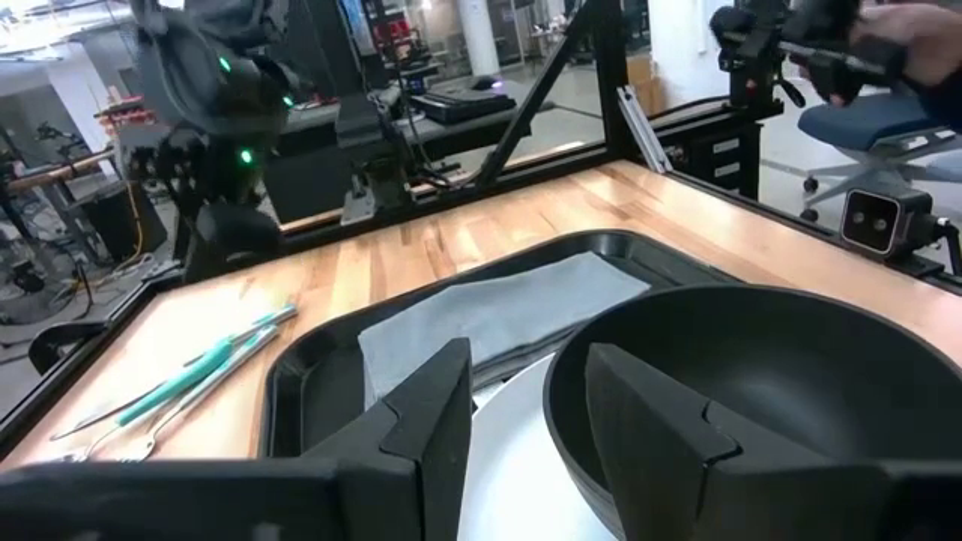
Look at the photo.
> Compute the distance along the gripper's forward axis from the finger tips to the black bowl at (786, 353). Give it in cm. Answer in JSON.
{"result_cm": 11.4}
> Looking down the gripper's axis, how far ahead of the tips is the grey napkin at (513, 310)? Give it in cm. Answer in JSON.
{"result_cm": 27.4}
> Camera view: the black bowl left or right of the gripper? Answer in JSON.
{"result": "right"}
